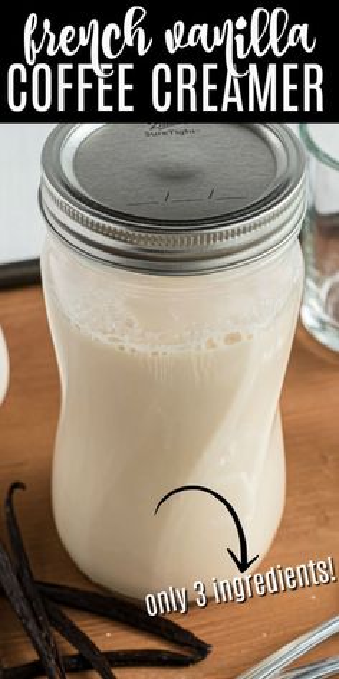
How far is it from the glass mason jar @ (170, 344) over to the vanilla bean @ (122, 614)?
132 millimeters

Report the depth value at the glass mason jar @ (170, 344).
613 millimeters

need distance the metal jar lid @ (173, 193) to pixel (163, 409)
81 millimeters

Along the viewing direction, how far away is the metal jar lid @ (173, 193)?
602 millimeters

